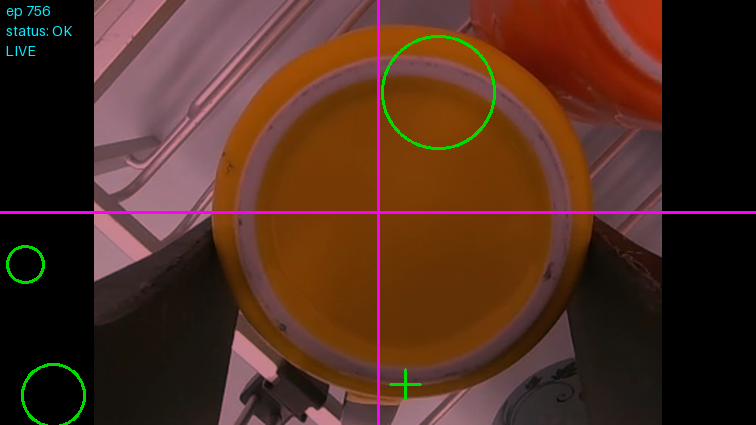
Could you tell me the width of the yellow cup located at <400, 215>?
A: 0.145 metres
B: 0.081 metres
B

